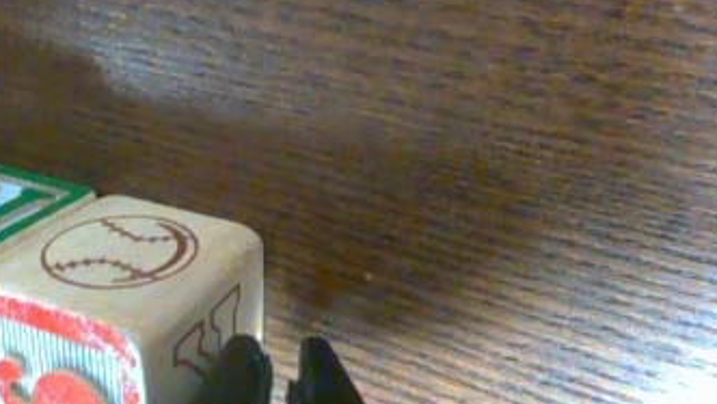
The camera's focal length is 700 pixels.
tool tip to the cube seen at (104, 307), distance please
27 millimetres.
